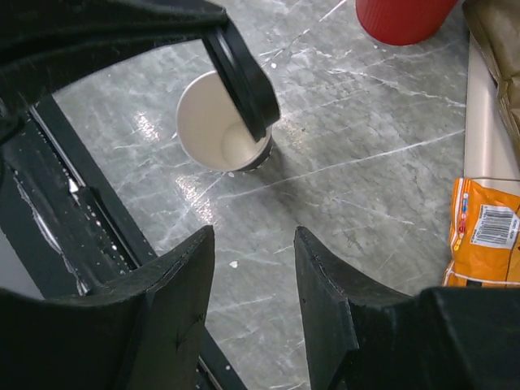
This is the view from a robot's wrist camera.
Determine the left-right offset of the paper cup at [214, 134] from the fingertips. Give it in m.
0.056 meters left

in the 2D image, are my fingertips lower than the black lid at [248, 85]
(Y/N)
Y

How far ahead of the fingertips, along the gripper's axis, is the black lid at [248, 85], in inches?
around 3.2 inches

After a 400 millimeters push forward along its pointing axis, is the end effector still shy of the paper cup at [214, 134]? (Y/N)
N

